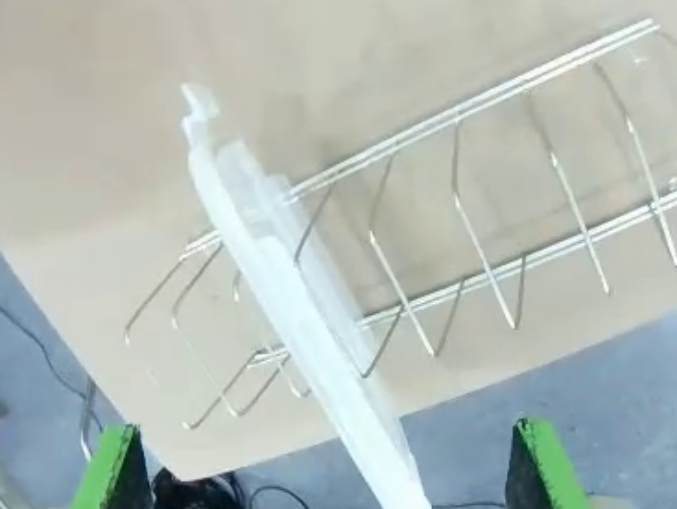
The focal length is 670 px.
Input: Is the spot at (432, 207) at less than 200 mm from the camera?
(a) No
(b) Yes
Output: a
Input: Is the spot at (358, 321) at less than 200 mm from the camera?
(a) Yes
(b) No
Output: b
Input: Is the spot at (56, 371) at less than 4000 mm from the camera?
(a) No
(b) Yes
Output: b
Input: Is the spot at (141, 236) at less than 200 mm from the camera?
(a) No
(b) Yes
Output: a
